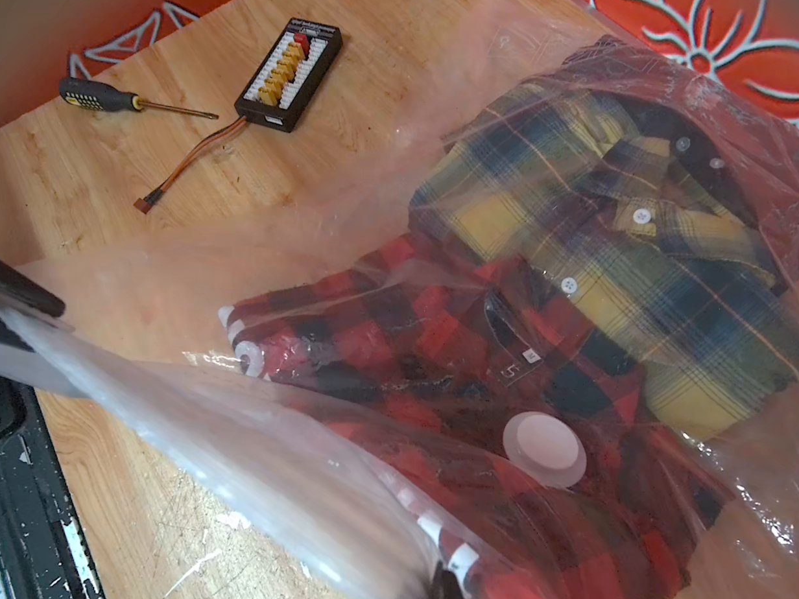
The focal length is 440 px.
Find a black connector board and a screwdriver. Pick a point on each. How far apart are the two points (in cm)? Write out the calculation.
Black connector board: at (320, 40), depth ≈ 52.2 cm
Screwdriver: at (90, 94), depth ≈ 51.5 cm
Offset in the image plane ≈ 27.7 cm
Depth offset = 52.2 - 51.5 = 0.7 cm
Straight-line distance = √(offset in the image plane² + depth offset²) = √(27.7² + 0.7²) = 27.7 cm
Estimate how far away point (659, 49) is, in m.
0.506
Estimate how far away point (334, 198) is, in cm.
46.0
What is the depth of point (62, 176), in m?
0.500
